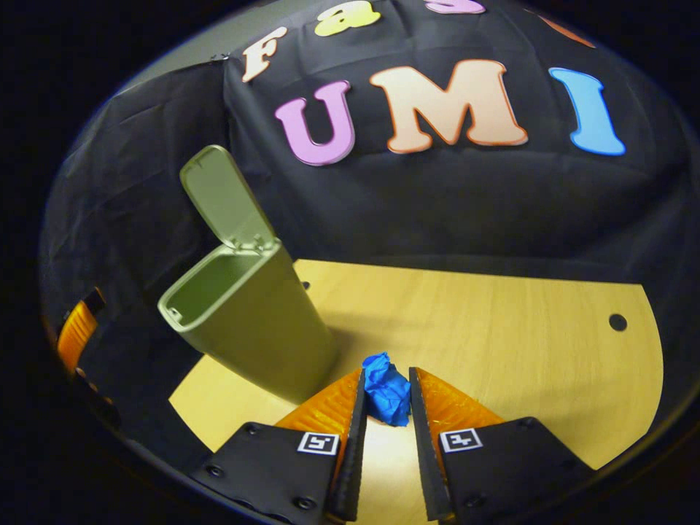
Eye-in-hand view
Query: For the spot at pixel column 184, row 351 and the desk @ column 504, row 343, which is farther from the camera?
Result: the spot at pixel column 184, row 351
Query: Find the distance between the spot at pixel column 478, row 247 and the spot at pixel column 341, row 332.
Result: 477 millimetres
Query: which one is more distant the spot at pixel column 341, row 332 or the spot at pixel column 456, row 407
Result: the spot at pixel column 341, row 332
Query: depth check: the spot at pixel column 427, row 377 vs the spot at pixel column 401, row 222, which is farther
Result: the spot at pixel column 401, row 222
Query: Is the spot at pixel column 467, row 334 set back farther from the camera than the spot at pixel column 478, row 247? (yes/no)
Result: no
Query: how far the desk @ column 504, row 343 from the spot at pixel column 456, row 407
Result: 345 millimetres
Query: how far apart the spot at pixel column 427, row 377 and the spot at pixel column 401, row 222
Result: 646 millimetres
